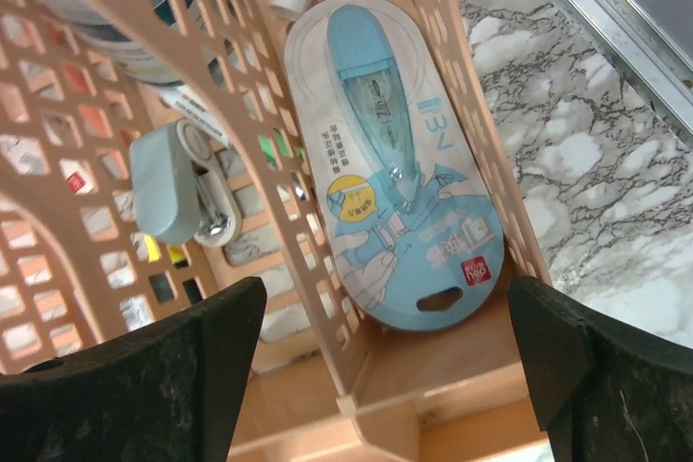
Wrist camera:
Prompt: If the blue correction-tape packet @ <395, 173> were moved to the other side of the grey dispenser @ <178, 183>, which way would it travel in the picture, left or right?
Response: left

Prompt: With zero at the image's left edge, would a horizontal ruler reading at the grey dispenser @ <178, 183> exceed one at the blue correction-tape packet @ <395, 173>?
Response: no

